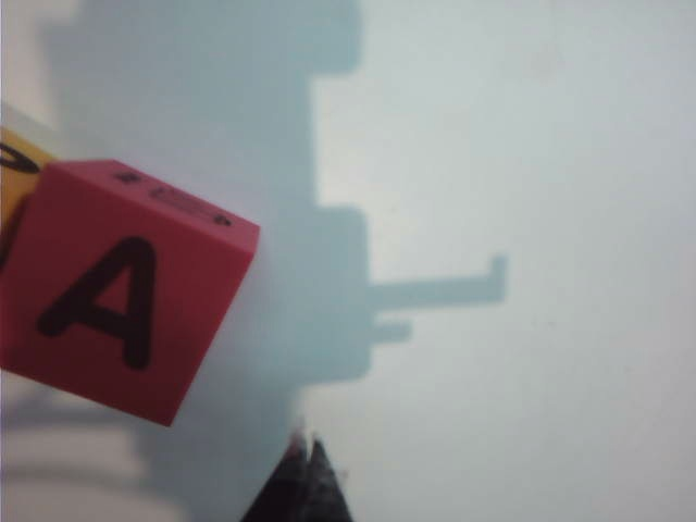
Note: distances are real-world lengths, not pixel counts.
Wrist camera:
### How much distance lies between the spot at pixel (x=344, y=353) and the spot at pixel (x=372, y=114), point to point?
8.7 cm

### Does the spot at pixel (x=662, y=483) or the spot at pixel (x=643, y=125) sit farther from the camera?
the spot at pixel (x=662, y=483)

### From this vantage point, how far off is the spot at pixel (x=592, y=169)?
18.7 cm

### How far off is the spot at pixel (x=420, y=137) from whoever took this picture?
17.4 cm

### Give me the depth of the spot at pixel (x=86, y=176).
11.3 cm

